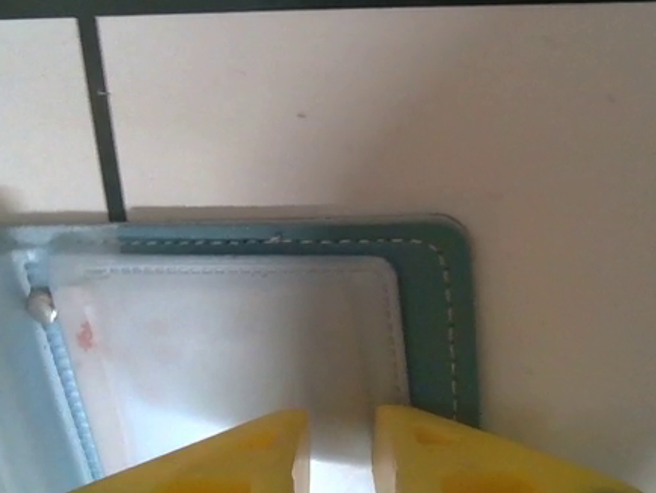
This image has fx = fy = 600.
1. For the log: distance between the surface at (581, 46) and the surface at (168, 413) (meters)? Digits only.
0.09
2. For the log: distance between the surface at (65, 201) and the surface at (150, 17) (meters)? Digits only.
0.04
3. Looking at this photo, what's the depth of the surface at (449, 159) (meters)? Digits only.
0.08
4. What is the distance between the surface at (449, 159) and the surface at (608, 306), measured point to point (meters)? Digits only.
0.03
